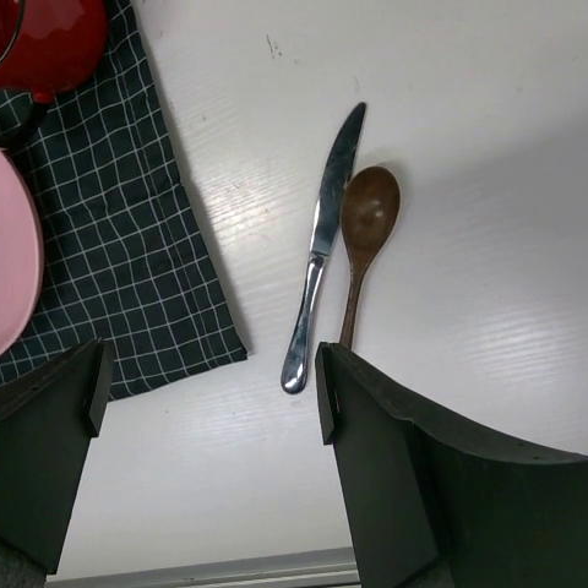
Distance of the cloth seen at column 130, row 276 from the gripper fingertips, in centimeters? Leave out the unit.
19.8
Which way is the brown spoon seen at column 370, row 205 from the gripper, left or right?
right
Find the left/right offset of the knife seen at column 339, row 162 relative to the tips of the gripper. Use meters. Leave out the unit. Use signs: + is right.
0.070
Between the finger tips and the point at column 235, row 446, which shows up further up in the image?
The finger tips.
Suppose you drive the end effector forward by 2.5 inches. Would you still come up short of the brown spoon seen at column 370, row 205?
Yep.
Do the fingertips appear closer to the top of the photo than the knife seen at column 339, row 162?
Nope.
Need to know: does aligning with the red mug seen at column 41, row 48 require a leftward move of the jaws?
Yep.
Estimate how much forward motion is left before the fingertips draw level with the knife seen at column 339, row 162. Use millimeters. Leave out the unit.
160
